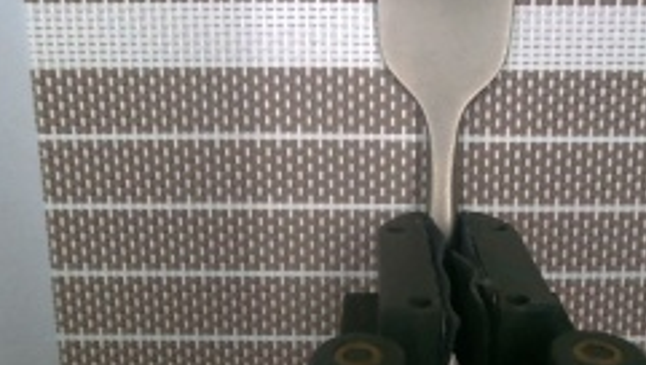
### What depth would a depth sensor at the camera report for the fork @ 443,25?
10.2 cm

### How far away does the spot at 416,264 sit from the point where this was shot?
7.8 cm

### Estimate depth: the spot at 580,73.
10.2 cm

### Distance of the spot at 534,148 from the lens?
10.4 cm

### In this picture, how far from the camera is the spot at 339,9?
10.5 cm

